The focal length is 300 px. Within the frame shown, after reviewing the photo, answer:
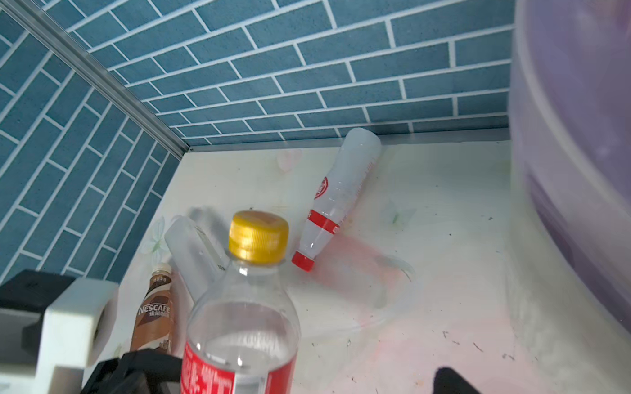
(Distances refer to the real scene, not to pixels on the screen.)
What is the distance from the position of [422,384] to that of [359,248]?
0.166 metres

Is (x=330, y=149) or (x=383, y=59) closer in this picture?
(x=383, y=59)

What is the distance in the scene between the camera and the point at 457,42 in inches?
14.71

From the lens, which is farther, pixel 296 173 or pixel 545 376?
pixel 296 173

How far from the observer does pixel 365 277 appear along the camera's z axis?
1.349 ft

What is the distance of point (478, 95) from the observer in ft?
1.410

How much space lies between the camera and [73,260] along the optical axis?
22.17 inches

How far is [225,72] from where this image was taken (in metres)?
0.498

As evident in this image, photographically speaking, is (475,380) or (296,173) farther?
(296,173)

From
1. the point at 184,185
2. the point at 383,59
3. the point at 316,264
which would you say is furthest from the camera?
the point at 184,185

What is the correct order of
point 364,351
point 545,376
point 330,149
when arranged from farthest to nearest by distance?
point 330,149, point 364,351, point 545,376

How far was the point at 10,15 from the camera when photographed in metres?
0.462

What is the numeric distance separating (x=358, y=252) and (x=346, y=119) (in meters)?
0.217

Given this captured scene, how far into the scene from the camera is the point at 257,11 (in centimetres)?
38.9

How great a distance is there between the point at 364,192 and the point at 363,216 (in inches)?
1.48

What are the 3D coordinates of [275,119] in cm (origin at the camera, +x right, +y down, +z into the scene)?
(-7.8, -13.6, 57.7)

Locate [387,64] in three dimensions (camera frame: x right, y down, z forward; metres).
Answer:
(0.091, -0.161, 0.416)

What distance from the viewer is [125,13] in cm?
44.1

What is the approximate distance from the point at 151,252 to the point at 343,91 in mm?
484

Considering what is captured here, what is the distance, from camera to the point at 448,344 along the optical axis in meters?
0.342

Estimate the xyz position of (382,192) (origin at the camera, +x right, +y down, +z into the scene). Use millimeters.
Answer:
(97, -5, 464)

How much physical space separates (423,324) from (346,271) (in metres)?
0.112

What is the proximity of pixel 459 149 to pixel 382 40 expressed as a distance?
0.177 m
